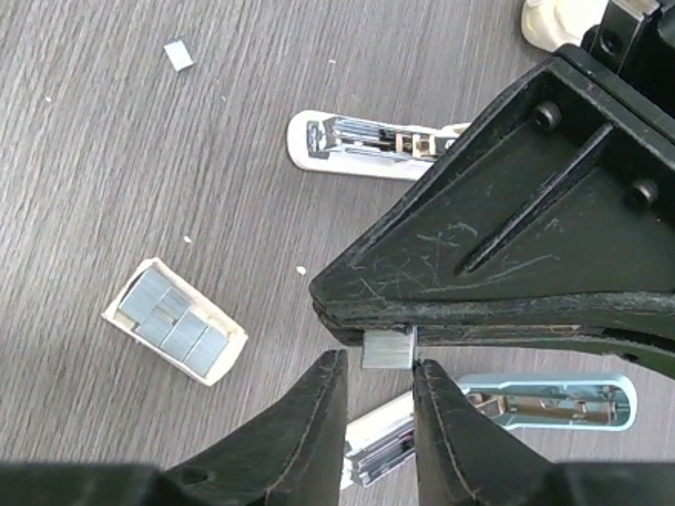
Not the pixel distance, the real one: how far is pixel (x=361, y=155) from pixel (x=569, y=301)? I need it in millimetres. 210
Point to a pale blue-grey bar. (x=556, y=402)
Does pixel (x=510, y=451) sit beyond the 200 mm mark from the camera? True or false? false
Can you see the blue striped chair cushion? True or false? false
